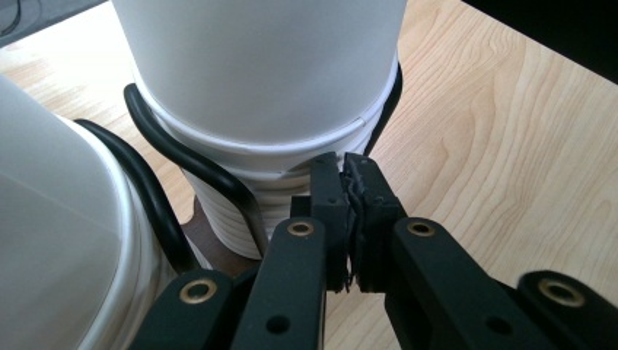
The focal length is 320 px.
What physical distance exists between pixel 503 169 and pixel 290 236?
253 millimetres

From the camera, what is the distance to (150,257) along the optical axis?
86 mm

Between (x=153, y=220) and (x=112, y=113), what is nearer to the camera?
(x=153, y=220)

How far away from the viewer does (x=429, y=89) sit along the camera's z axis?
0.983 ft

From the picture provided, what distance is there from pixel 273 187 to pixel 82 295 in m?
0.053

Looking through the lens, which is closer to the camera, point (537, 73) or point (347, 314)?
point (347, 314)

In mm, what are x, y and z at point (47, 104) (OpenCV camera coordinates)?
(-214, -58, 256)

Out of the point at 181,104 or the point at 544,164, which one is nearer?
the point at 181,104

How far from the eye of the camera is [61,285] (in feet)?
0.199

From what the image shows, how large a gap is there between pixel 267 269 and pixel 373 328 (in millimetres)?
161

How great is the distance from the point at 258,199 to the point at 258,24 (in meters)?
0.057

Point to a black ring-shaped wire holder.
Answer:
(181, 156)

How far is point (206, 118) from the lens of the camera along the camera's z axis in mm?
76

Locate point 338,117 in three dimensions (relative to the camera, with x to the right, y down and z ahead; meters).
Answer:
(0.008, -0.015, 0.083)

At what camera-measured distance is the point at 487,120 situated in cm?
28.6

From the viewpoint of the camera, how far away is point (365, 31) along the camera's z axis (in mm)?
77

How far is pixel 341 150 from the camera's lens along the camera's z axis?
0.098m

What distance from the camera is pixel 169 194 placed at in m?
0.224
